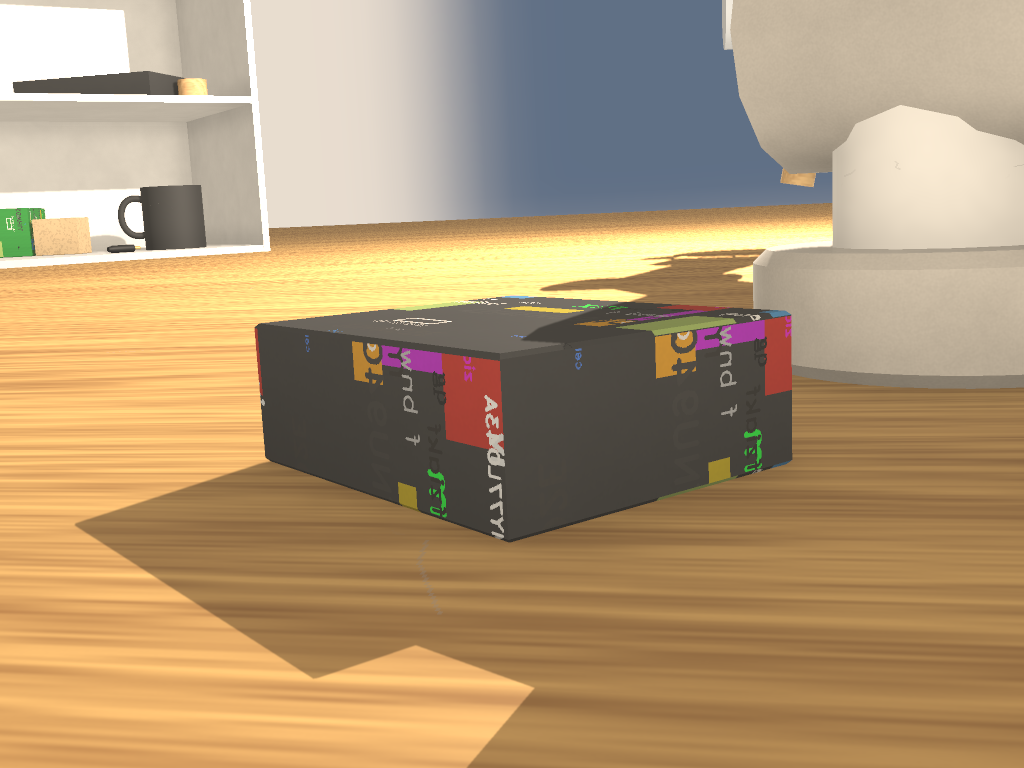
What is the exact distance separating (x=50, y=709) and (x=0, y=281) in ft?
3.63

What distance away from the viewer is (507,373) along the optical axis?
16.7cm

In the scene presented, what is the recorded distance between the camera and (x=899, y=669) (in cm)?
12.0

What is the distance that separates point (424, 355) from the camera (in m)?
0.18

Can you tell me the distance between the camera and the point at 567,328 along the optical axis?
19.5 centimetres

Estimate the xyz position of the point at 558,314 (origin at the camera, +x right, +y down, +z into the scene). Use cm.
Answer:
(0.9, -1.4, 22.0)

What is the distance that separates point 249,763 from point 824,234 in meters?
1.29

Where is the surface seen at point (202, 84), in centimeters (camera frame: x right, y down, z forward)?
(-46.2, -44.7, 164.0)

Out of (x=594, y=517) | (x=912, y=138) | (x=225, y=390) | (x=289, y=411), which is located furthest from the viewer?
(x=225, y=390)

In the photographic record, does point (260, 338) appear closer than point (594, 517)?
No

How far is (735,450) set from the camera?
0.660ft

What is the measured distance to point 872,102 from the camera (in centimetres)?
30.0

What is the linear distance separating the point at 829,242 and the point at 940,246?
0.215 ft

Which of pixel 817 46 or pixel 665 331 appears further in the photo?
pixel 817 46

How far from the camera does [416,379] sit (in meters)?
0.18

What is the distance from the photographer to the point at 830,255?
0.972 ft

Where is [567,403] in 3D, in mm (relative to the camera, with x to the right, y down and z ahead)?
(9, 3, 175)

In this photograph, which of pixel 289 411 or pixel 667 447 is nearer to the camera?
pixel 667 447

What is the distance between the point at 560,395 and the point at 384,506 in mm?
43

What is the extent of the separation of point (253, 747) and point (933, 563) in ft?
0.31

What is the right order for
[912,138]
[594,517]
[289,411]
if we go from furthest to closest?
1. [912,138]
2. [289,411]
3. [594,517]

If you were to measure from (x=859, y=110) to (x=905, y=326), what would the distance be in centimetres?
6.5

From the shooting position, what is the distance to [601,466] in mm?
181
